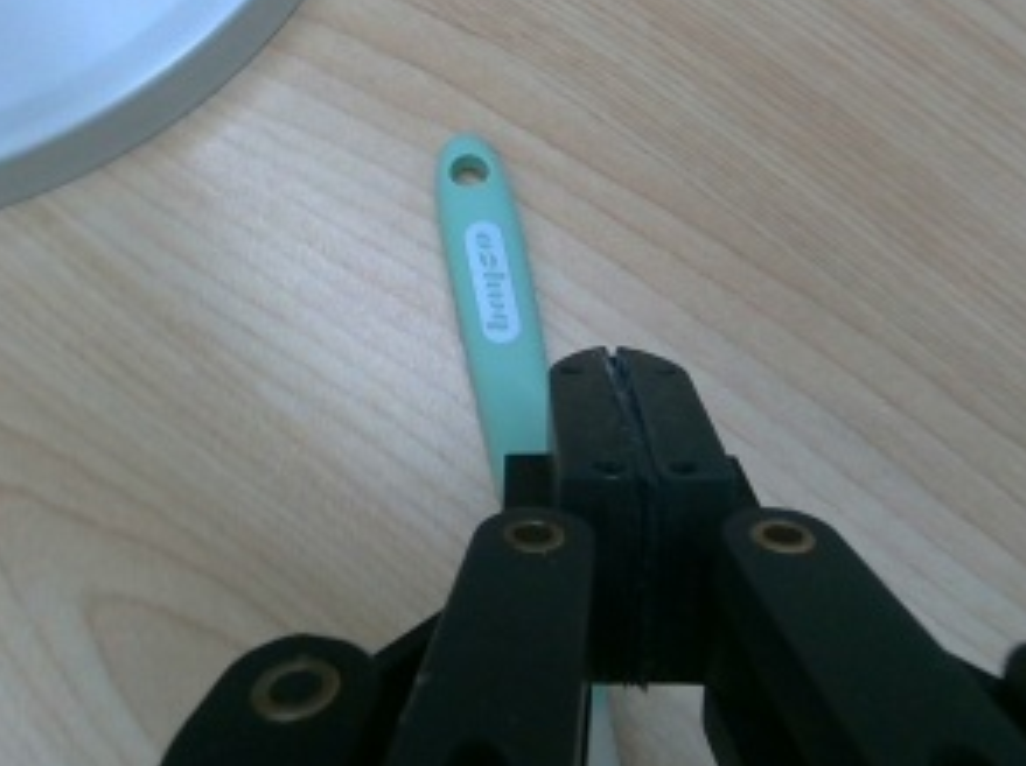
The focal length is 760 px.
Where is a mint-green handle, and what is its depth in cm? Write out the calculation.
Location: (491, 285)
Edge pixels: (461, 318), (533, 303)
Size in the image = √((533 - 461)² + (318 - 303)²) = 74 px
Physical size ≈ 1.4 cm
Distance from the camera = focal length · physical size / size in the image = 760 · 1.4 / 74 = 14.4 cm
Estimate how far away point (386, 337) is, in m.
0.145
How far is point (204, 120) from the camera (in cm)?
15.7
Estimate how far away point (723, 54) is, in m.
0.167
